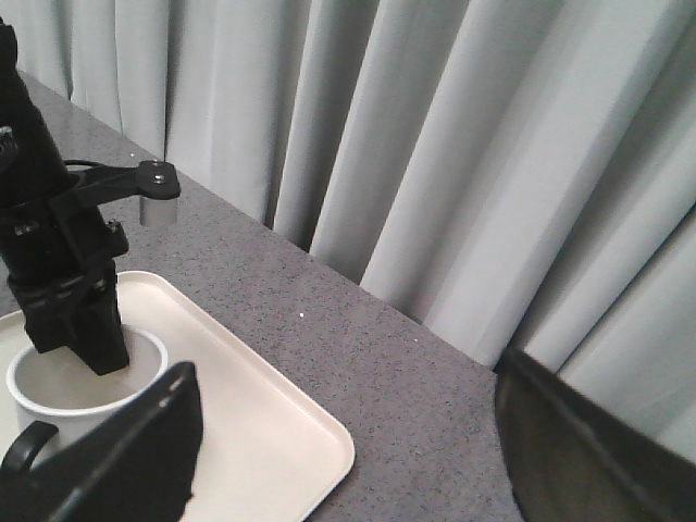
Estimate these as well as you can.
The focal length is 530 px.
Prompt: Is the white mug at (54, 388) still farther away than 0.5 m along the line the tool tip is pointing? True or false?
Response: false

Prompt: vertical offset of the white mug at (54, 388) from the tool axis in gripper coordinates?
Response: Go 0.154 m down.

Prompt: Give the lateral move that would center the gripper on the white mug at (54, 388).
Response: It comes to 0.208 m to the left.

